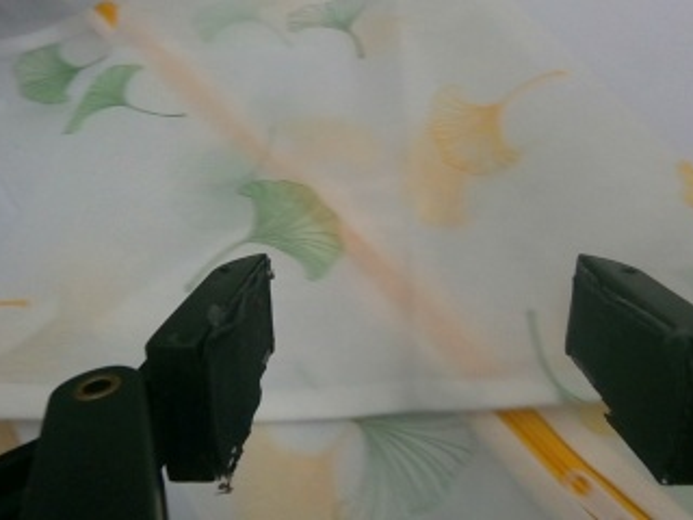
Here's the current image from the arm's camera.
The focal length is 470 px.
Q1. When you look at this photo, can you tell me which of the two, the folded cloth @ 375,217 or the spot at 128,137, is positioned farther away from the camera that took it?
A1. spot at 128,137

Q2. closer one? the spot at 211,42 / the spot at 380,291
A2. spot at 380,291

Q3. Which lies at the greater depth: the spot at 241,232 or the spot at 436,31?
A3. spot at 436,31

